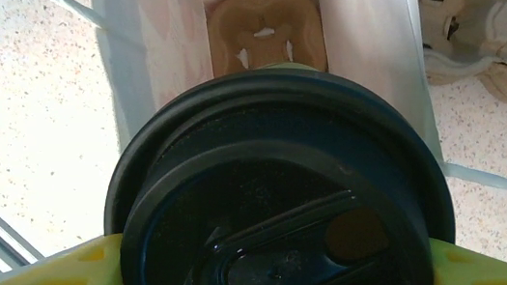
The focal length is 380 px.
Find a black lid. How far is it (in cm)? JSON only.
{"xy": [280, 199], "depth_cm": 8.2}
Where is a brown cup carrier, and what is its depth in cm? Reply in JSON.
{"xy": [261, 28], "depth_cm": 35.8}
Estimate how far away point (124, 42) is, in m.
0.151
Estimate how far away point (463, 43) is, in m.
0.324
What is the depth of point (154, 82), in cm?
17.7
